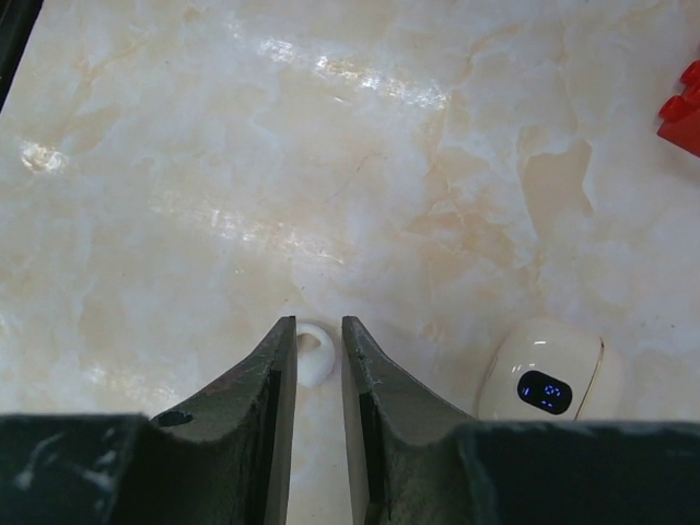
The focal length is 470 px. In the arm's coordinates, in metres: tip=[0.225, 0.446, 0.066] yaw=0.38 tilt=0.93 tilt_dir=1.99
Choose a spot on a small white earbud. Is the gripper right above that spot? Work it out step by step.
Small white earbud: pixel (314, 356)
Where the gripper would land: (327, 321)
Offset right in the image ≈ -0.005 m
Offset up in the image ≈ -0.014 m
Image right, in the arm's axes = (cos(yaw), sin(yaw)) = (cos(0.38), sin(0.38)) = (0.929, 0.371)
Image up, in the arm's axes = (-sin(yaw), cos(yaw)) = (-0.371, 0.929)
Move = offset right × image right + offset up × image up = -0.005 × (0.929, 0.371) + (-0.014) × (-0.371, 0.929) = (0.001, -0.015) m
New position = tip + move = (0.225, 0.446) + (0.001, -0.015) = (0.226, 0.431) m
Length of the move = √(0.001² + (-0.015)²) = 0.015 m
Lined up (within 0.02 m)? 0.015 < 0.02, so yes
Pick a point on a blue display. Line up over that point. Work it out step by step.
Blue display: pixel (540, 377)
Where the gripper would land: (327, 321)
Offset right in the image ≈ 0.078 m
Offset up in the image ≈ -0.018 m
Image right, in the arm's axes = (cos(yaw), sin(yaw)) = (cos(0.38), sin(0.38)) = (0.929, 0.371)
Image up, in the arm's axes = (-sin(yaw), cos(yaw)) = (-0.371, 0.929)
Move = offset right × image right + offset up × image up = 0.078 × (0.929, 0.371) + (-0.018) × (-0.371, 0.929) = (0.079, 0.012) m
New position = tip + move = (0.225, 0.446) + (0.079, 0.012) = (0.304, 0.458) m
Length of the move = √(0.079² + 0.012²) = 0.080 m
Already lined up (within 0.02 m)? 0.080 ≥ 0.02, so no
